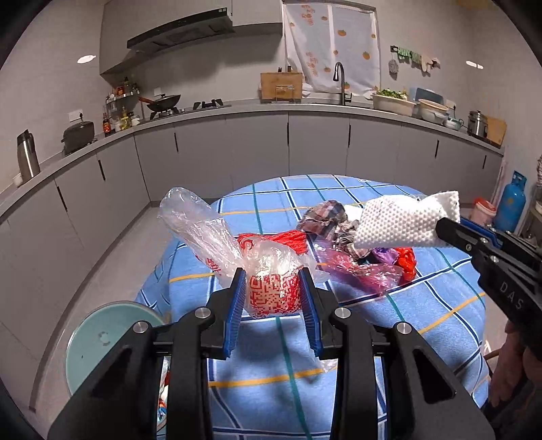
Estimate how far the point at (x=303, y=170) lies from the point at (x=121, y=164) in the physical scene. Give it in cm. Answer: 138.9 centimetres
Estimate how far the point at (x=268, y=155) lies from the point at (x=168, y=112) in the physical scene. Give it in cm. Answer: 96.9 centimetres
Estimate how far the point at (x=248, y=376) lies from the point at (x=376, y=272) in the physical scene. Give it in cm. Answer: 20.1 centimetres
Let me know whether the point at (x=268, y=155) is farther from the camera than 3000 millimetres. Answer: No
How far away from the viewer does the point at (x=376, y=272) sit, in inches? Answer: 9.7 inches
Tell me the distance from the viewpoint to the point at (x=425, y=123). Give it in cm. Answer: 114.7 centimetres
